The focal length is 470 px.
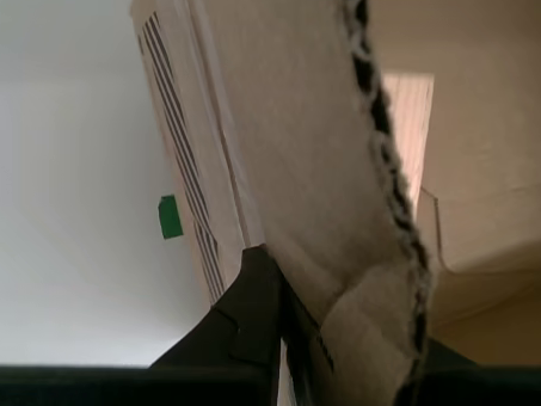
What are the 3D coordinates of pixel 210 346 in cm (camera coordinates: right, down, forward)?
(-0.8, 1.9, 6.1)

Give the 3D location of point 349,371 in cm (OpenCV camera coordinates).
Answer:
(1.0, 2.3, 6.4)

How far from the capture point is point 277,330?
0.07 metres

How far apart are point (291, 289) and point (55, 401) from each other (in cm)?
5.9

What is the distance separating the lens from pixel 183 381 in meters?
0.03

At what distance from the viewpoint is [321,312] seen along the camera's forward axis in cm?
7.6

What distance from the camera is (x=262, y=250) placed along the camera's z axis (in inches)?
4.10

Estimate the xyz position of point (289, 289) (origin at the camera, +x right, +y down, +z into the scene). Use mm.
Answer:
(3, 16, 90)

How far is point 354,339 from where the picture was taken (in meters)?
0.06

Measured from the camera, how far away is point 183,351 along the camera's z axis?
0.198 ft

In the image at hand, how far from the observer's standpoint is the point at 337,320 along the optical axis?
0.07 meters

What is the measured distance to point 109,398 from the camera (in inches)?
1.32

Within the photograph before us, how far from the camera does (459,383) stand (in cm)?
3.9
